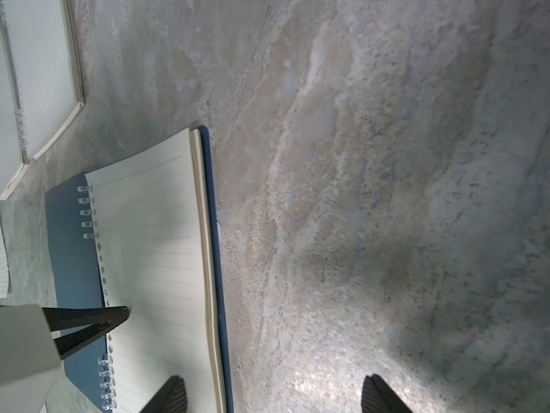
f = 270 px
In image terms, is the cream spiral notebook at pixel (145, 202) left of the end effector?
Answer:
Yes
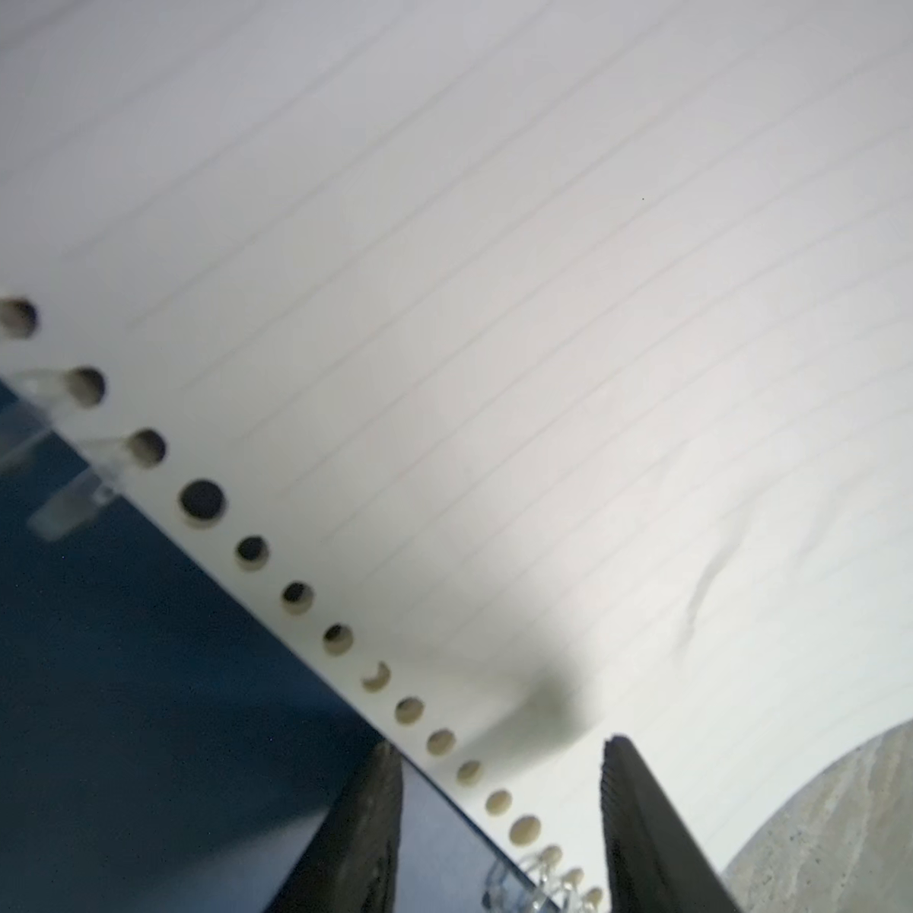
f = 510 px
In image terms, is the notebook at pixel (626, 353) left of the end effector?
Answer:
No
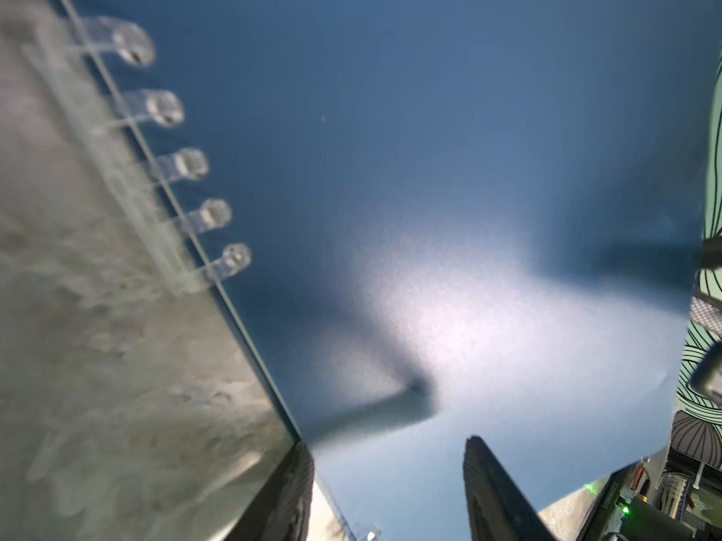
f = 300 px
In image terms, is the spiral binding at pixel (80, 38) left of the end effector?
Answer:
Yes
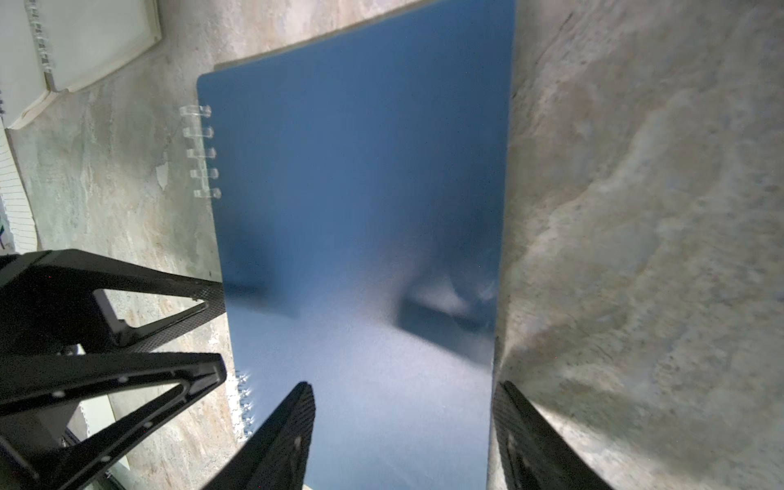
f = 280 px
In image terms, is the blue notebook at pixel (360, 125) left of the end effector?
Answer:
Yes
